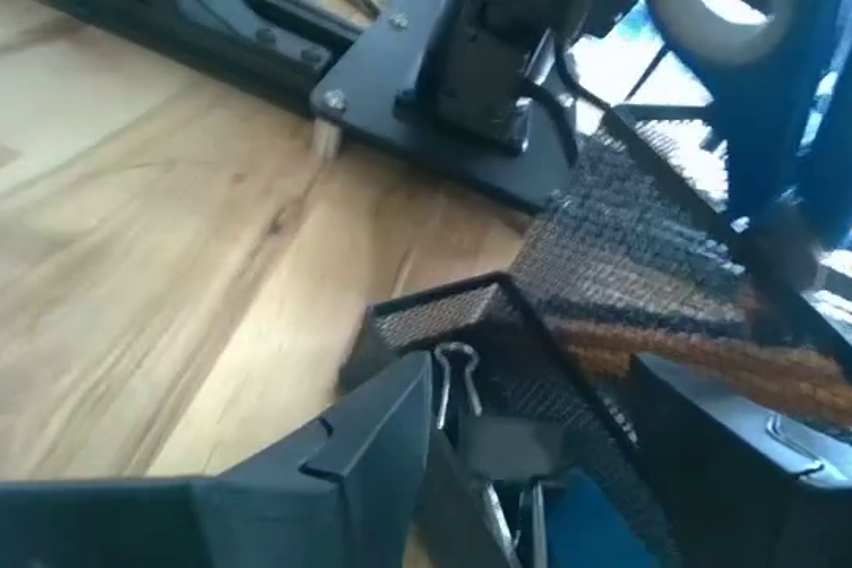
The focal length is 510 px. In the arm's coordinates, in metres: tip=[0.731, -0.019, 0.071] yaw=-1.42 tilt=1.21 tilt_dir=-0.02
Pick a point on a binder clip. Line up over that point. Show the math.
Binder clip: at (477, 425)
Spot straight below the gripper: (469, 452)
Offset right in the picture ≈ 0.001 m
Offset up in the picture ≈ 0.008 m
Picture right, in the arm's axes = (cos(yaw), sin(yaw)) = (cos(-1.42), sin(-1.42)) = (0.150, -0.989)
Picture up, in the arm's axes = (-sin(yaw), cos(yaw)) = (0.989, 0.150)
Move = offset right · picture right + offset up · picture up = 0.001 · (0.150, -0.989) + 0.008 · (0.989, 0.150) = (0.008, 0.000) m
New position = tip + move = (0.731, -0.019) + (0.008, 0.000) = (0.739, -0.019) m
Length of the move = √(0.008² + 0.000²) = 0.008 m
Lined up before the move (within 0.02 m)? 0.008 < 0.02, so yes
